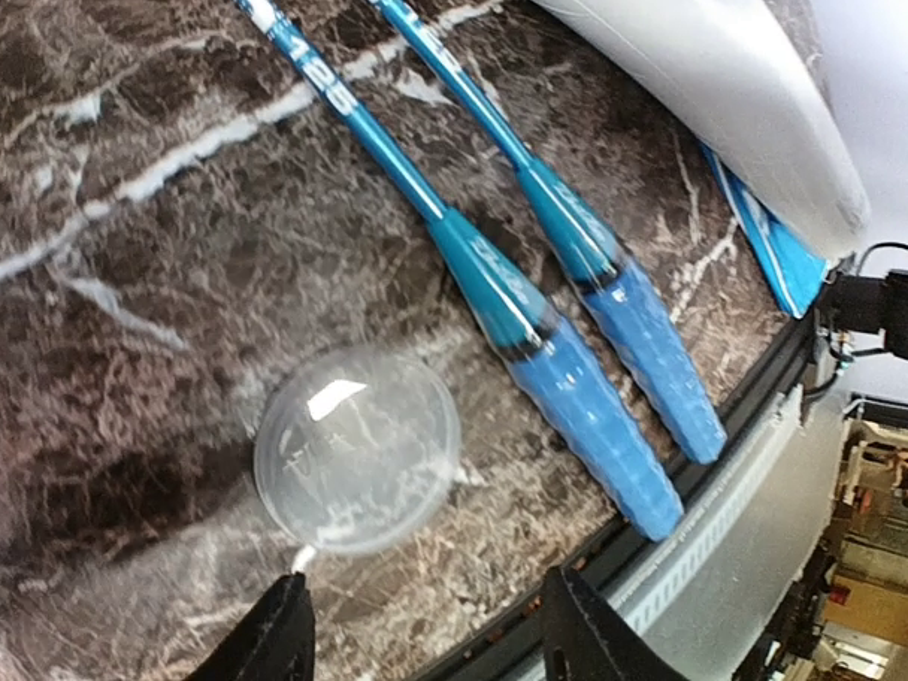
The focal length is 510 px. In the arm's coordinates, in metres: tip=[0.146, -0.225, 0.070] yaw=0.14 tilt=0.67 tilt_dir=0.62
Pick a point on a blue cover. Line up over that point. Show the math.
Blue cover: at (560, 378)
Where the gripper would land: (310, 491)
Error right in the picture ≈ 0.075 m
Error up in the picture ≈ 0.028 m
Picture right, in the arm's axes = (cos(yaw), sin(yaw)) = (cos(0.14), sin(0.14)) = (0.990, 0.140)
Picture up, in the arm's axes = (-sin(yaw), cos(yaw)) = (-0.140, 0.990)
Move = error right × picture right + error up × picture up = 0.075 × (0.990, 0.140) + 0.028 × (-0.140, 0.990) = (0.070, 0.038) m
Goal = tip + move = (0.146, -0.225) + (0.070, 0.038) = (0.216, -0.187) m
Length of the move = √(0.070² + 0.038²) = 0.080 m
Lined up to begin with (within 0.02 m)? 0.080 ≥ 0.02, so no
